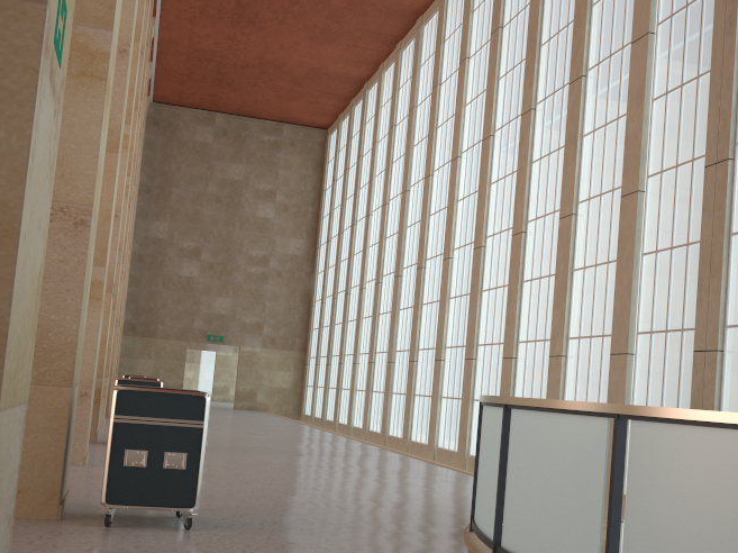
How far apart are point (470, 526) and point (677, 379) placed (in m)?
7.93

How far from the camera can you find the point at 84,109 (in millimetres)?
11692

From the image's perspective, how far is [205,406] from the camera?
37.0 ft

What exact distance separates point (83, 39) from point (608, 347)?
549 inches

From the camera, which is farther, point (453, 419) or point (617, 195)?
point (453, 419)

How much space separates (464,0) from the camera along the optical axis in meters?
35.6

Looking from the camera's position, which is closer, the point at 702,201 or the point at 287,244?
the point at 702,201

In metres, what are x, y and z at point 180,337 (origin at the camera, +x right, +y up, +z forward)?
(-10.87, -3.56, 58.23)

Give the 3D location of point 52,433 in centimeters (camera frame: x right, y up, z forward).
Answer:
(-352, -175, 1128)

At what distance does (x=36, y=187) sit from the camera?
5.59 metres

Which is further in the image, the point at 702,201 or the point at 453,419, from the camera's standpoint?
the point at 453,419

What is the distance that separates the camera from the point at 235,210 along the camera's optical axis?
59.6 meters

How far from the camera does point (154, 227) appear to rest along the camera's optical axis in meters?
58.5

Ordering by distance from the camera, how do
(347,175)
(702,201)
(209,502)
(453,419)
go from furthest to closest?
(347,175)
(453,419)
(702,201)
(209,502)

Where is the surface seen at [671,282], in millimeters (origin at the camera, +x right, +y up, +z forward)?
(6034, -120, 19527)

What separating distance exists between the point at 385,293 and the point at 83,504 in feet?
99.7

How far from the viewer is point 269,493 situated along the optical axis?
15390 millimetres

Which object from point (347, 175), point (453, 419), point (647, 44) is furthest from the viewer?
point (347, 175)

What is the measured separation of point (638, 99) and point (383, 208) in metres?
23.3

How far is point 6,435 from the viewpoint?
539 centimetres

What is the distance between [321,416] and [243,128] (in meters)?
18.4

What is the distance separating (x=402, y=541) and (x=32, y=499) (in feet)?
13.7

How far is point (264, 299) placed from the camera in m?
59.5
